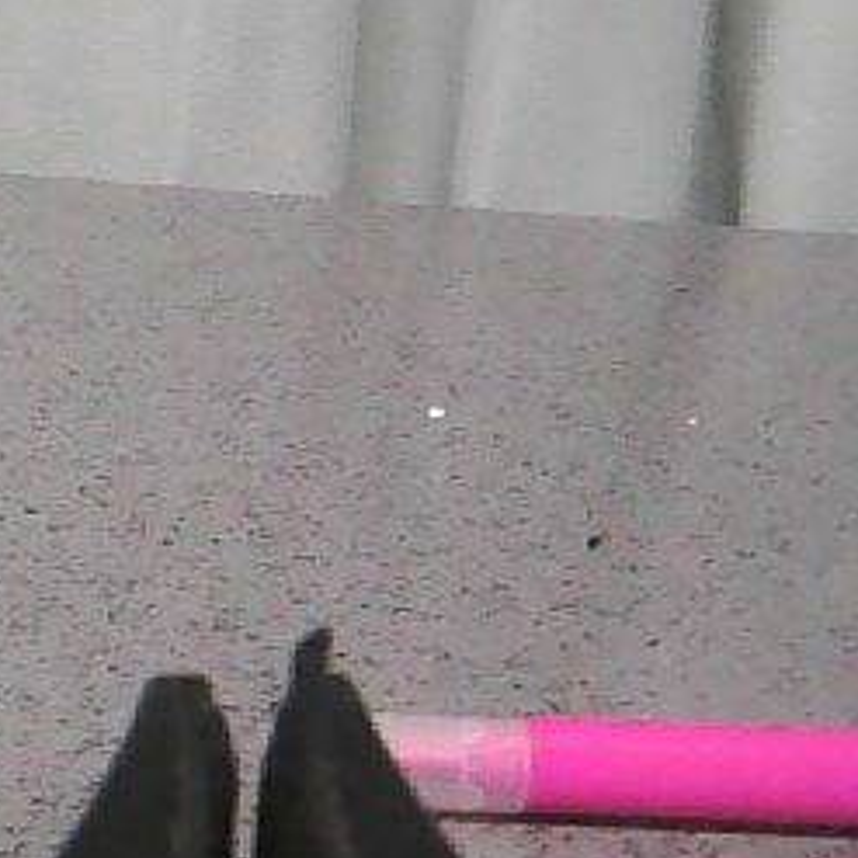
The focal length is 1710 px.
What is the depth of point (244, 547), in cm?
36.7
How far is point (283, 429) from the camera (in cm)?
43.0
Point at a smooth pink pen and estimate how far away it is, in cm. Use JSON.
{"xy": [602, 769], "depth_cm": 28.3}
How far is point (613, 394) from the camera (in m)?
0.477
